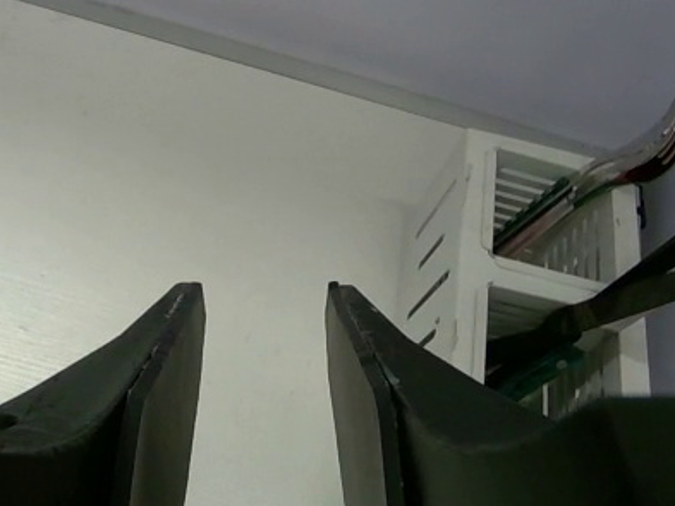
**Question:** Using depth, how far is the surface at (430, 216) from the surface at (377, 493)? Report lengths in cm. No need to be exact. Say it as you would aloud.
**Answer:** forty centimetres

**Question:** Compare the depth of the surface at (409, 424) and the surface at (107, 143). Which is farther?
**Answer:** the surface at (107, 143)

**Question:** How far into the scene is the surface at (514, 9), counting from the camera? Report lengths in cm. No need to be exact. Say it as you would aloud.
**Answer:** fifty-two centimetres

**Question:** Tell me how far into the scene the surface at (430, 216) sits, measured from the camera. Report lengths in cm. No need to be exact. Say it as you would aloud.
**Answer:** forty-seven centimetres

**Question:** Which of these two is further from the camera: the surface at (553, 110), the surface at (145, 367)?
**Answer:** the surface at (553, 110)

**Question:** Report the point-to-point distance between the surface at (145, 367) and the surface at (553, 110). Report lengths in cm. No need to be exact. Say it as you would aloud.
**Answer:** fifty-seven centimetres

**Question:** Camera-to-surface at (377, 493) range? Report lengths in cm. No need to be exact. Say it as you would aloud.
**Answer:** nine centimetres

